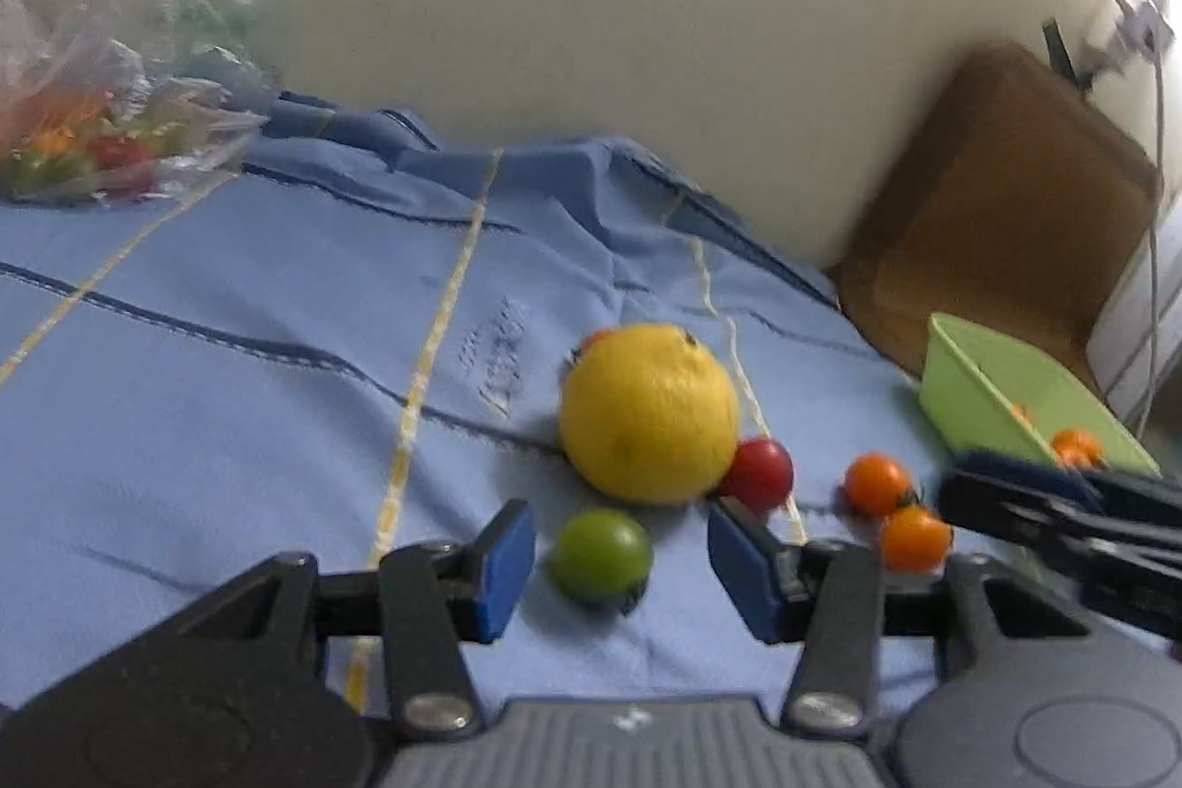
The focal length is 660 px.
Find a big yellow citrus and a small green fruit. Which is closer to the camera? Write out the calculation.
Big yellow citrus: at (649, 424), depth ~ 21.2 cm
Small green fruit: at (600, 552), depth ~ 18.5 cm
Compare the depths: 18.5 < 21.2
Closer: small green fruit
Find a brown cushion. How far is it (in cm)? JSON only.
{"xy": [997, 213], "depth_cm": 51.5}
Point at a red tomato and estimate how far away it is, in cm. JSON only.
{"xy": [760, 473], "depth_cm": 24.6}
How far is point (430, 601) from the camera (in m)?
0.084
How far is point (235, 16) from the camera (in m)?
0.285
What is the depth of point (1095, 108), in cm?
46.7
